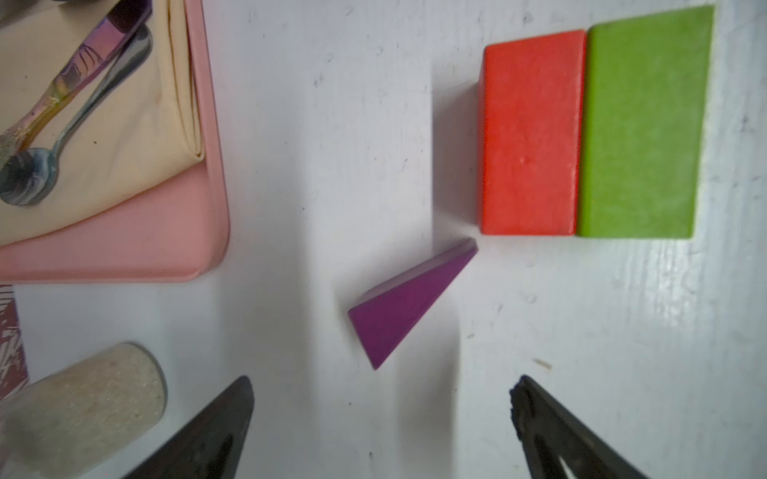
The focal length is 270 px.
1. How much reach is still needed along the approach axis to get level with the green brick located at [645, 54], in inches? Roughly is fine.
Roughly 1 inch
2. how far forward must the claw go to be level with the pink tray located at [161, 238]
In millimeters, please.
Roughly 92 millimeters
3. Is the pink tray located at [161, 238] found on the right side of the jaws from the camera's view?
No
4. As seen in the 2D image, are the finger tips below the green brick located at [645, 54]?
Yes
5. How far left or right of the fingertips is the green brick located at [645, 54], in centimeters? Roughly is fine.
Right: 8 centimeters
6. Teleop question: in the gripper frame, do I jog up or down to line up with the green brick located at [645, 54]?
Up
